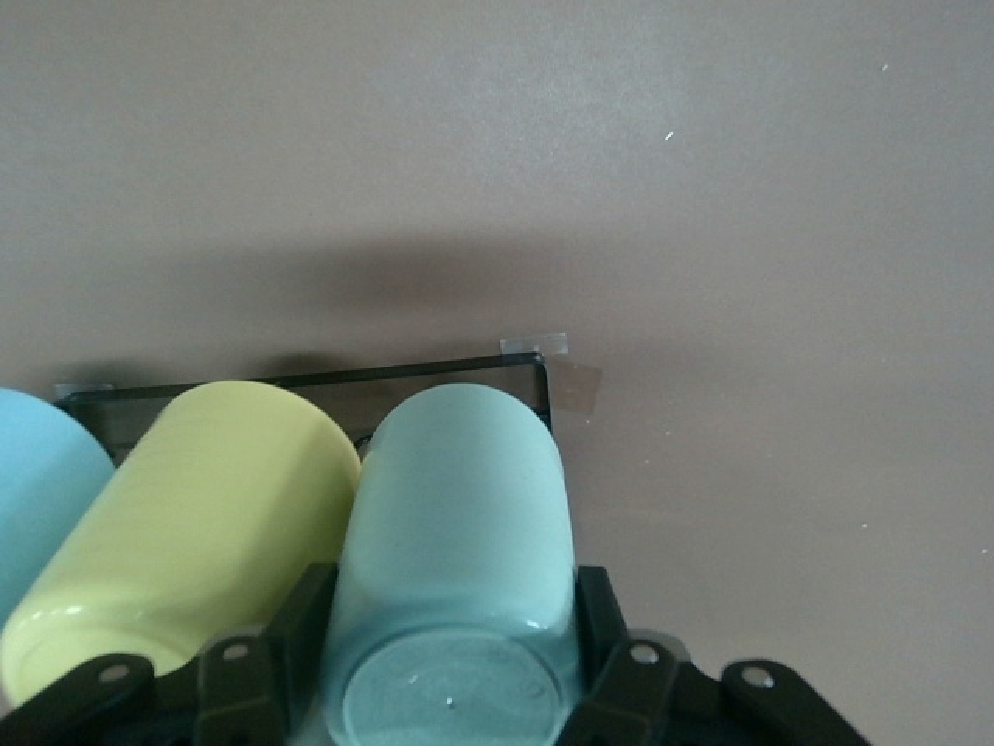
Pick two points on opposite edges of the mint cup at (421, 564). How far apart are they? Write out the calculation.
Actual size ≈ 5.4 cm
Edge pixels: (339, 564), (575, 564)
Apparent size = 575 - 339 = 236 px
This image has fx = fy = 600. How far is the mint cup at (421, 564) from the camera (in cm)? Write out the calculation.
Distance = focal length * actual size / apparent size = 600 * 5.4 / 236 = 13.7 cm
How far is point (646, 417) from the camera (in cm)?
28.5
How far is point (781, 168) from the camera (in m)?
0.252
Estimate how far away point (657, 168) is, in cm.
25.1
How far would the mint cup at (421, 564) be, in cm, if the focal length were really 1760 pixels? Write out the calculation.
Distance = focal length * actual size / apparent size = 1760 * 5.4 / 236 = 40.3 cm
